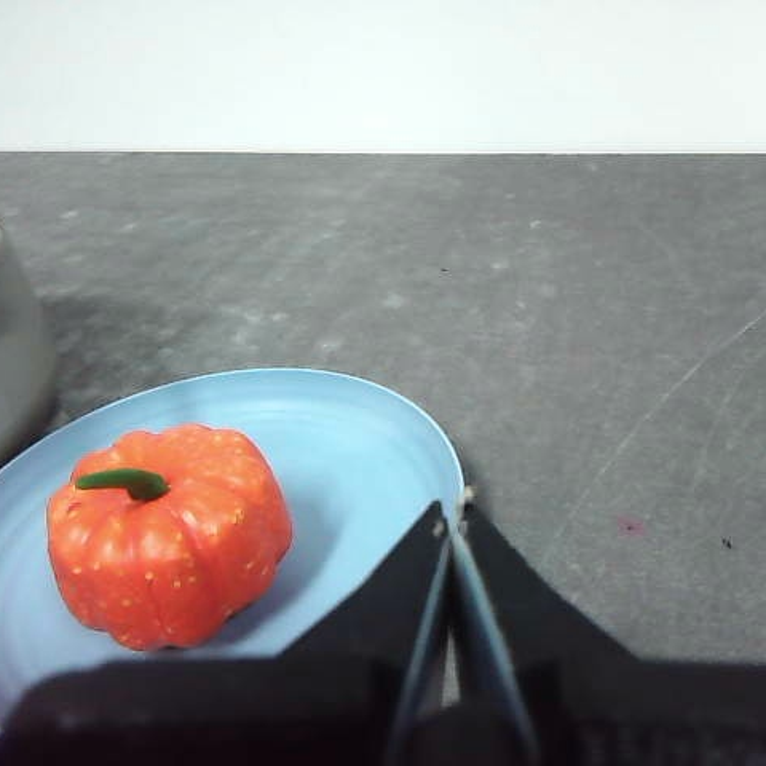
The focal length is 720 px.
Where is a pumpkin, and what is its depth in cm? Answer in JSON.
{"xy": [169, 532], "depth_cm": 23.0}
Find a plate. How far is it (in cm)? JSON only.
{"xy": [358, 439], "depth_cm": 34.2}
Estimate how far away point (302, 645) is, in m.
0.082
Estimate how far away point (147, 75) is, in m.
0.788
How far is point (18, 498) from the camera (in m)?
0.303
